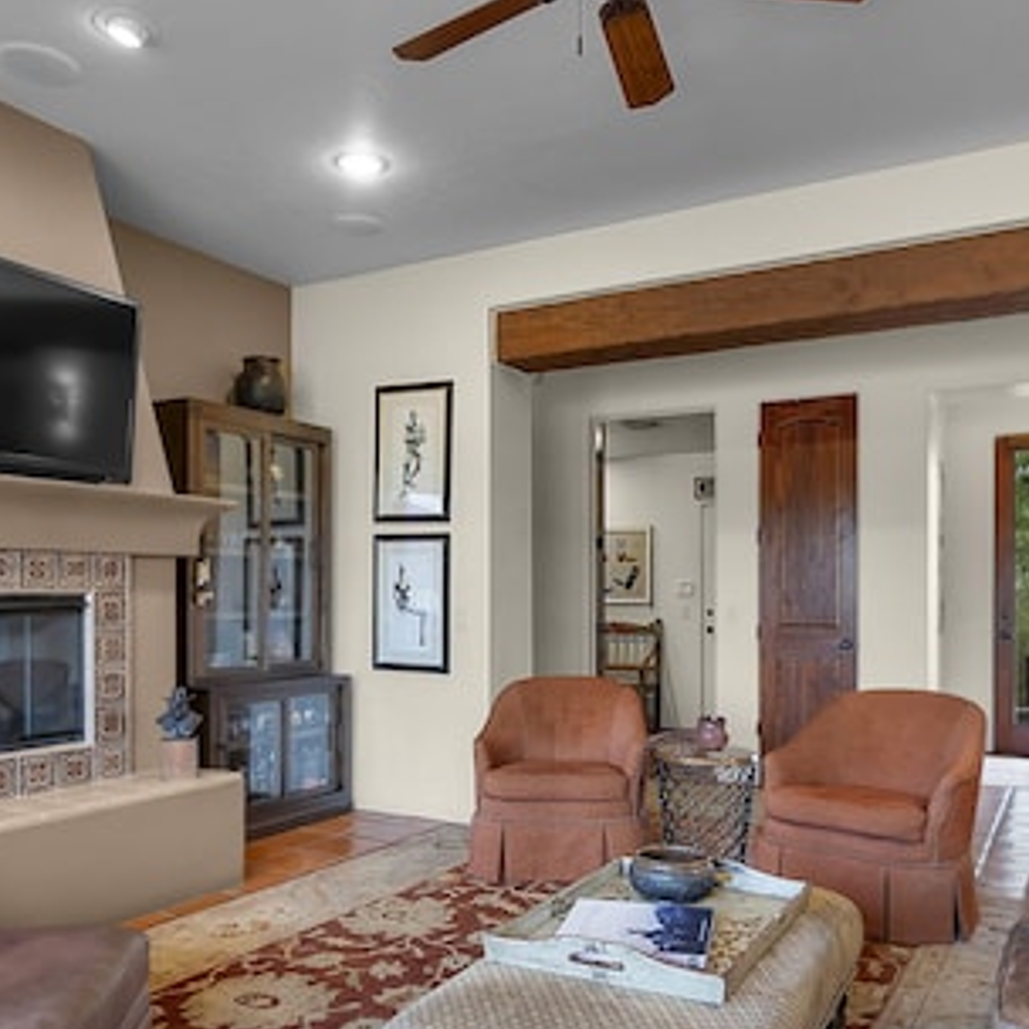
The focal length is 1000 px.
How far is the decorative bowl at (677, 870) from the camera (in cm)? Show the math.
Endpoints: (626, 872), (718, 872)
Physical size ~ 21.5 cm
Apparent size = 718 - 626 = 92 px
Depth = focal length * physical size / apparent size = 1000 * 21.5 / 92 = 233.7 cm
